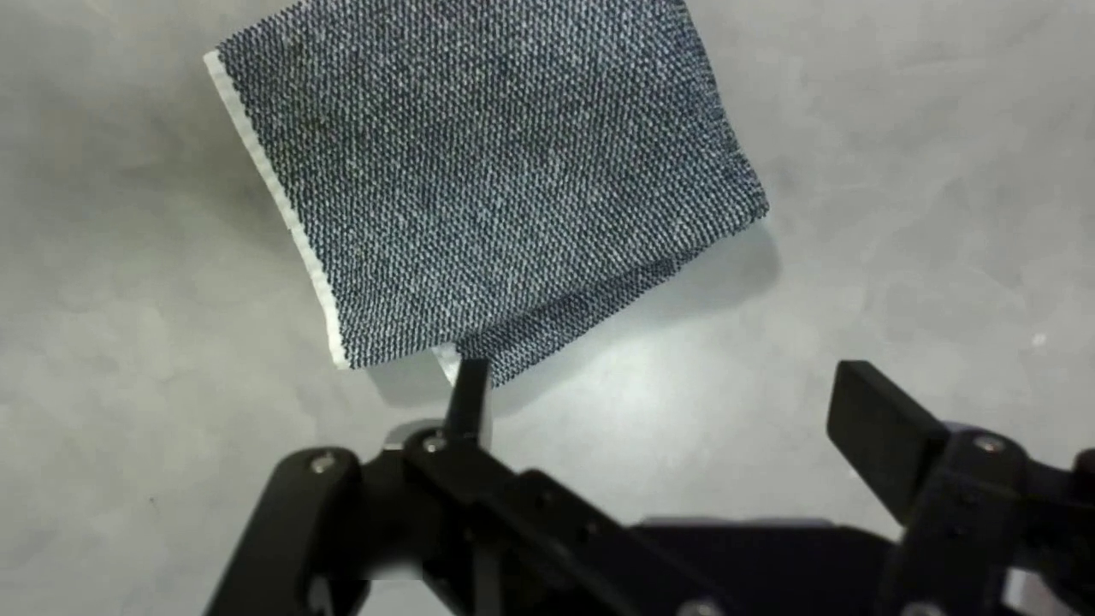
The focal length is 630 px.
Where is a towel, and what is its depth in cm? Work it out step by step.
Pixel: (512, 172)
Endpoints: (294, 240), (707, 59)
Size in pixels = √((707 − 294)² + (240 − 59)²) = 451 px
Real size ≈ 21.3 cm
Depth = focal length × real size / size in pixels = 630 × 21.3 / 451 = 29.8 cm
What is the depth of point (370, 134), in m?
0.289
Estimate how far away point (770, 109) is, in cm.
33.0
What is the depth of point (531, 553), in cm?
8.5
